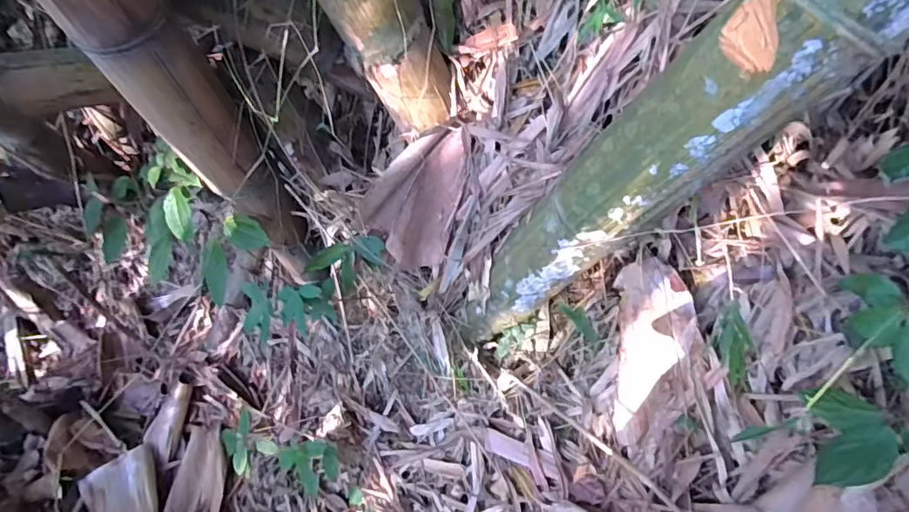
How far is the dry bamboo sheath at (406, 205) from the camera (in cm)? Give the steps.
Opposite edges: (442, 126), (404, 268)
True size ≈ 28.6 cm
Size in the image = √((442 - 404)² + (268 - 126)²) = 147 px
Focal length ≈ 520 px
Distance from the camera = focal length · true size / size in the image = 520 · 28.6 / 147 = 101.2 cm
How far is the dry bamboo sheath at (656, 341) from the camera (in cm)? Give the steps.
Opposite edges: (657, 260), (655, 433)
True size ≈ 31.9 cm
Size in the image = √((657 - 655)² + (433 - 260)²) = 173 px
Distance from the camera = focal length · true size / size in the image = 520 · 31.9 / 173 = 95.9 cm
